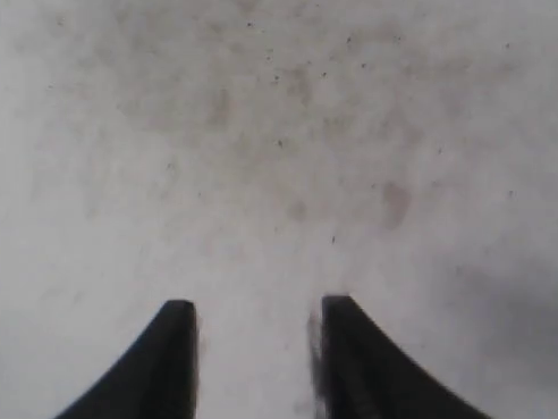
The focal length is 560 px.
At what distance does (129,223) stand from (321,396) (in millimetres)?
133

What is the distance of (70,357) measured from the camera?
0.312m

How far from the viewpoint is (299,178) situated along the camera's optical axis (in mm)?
257

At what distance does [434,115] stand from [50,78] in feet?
0.742

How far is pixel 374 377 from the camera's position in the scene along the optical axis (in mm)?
86

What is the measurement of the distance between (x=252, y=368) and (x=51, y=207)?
0.154 m

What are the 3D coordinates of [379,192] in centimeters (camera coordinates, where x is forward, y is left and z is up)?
(24.1, -4.3, 0.7)

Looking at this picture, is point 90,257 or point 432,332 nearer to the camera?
point 432,332

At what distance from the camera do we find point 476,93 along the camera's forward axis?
22.5cm

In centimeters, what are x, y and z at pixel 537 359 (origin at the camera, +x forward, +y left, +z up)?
(21.7, -9.6, -5.6)

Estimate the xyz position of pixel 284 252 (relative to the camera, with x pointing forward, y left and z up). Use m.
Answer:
(0.260, -0.002, -0.020)

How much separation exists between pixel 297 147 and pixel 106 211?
11.9 centimetres

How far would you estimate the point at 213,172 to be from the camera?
0.277 metres

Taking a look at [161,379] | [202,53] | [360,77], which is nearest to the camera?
[161,379]

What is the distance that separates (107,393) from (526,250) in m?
0.181

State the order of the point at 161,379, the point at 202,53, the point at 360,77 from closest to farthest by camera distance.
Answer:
the point at 161,379 → the point at 360,77 → the point at 202,53

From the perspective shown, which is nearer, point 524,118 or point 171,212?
point 524,118

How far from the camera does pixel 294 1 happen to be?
0.850 feet

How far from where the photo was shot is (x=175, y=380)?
0.312 ft

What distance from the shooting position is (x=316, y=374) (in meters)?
0.252

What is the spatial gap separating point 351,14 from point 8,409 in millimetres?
292

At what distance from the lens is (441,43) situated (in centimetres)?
23.0
